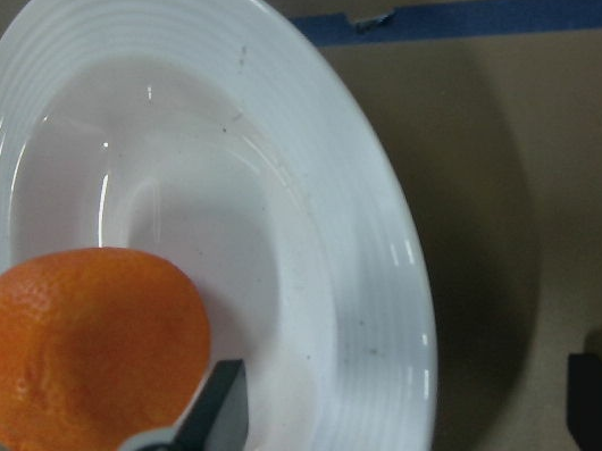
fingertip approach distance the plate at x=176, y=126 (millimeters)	30
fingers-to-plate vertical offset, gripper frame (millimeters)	up: 74
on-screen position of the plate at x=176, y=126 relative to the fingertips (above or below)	above
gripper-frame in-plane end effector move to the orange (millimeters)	left: 90 and up: 12
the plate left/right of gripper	left
